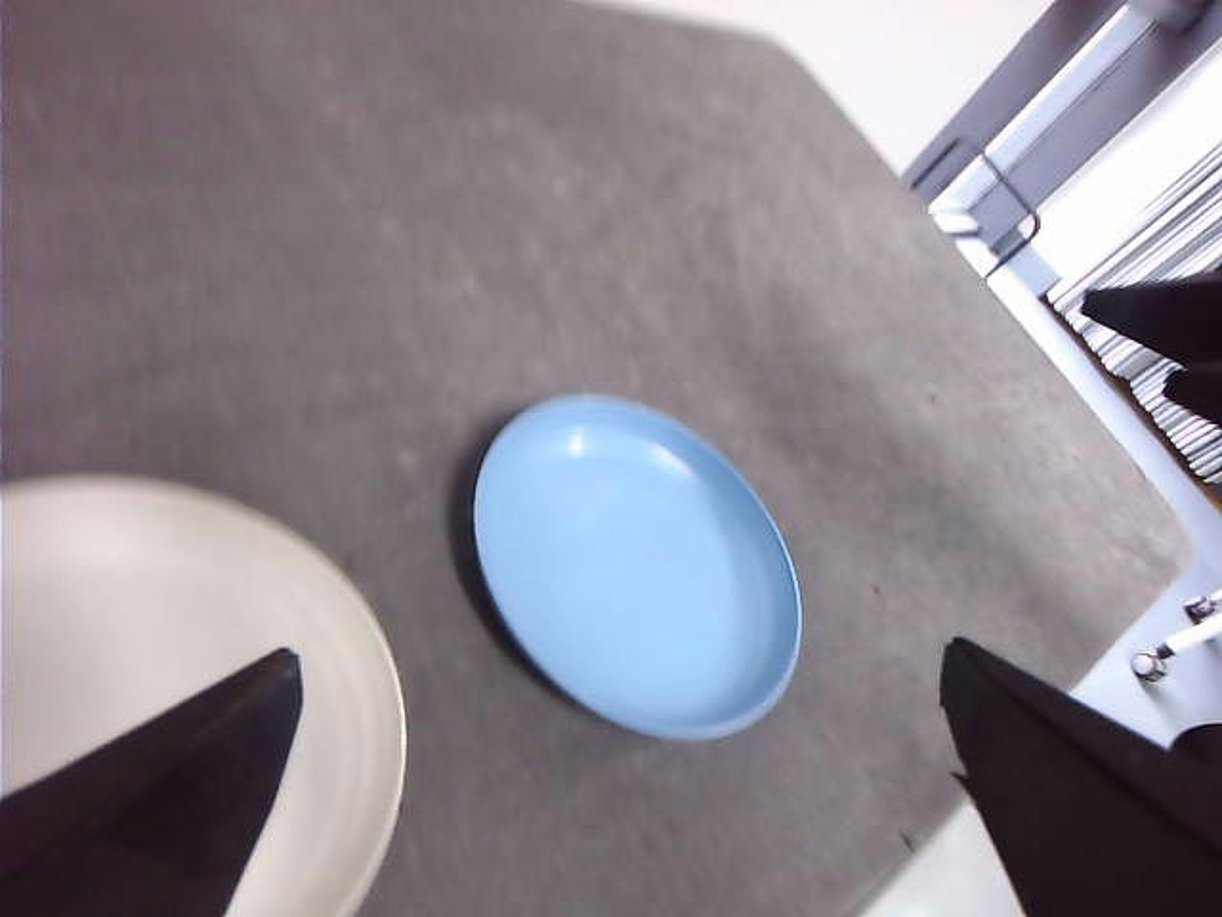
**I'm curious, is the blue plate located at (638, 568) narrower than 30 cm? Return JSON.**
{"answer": true}

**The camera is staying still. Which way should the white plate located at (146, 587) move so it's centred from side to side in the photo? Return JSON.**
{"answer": "right"}

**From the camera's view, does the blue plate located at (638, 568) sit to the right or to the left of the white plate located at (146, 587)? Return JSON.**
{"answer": "right"}

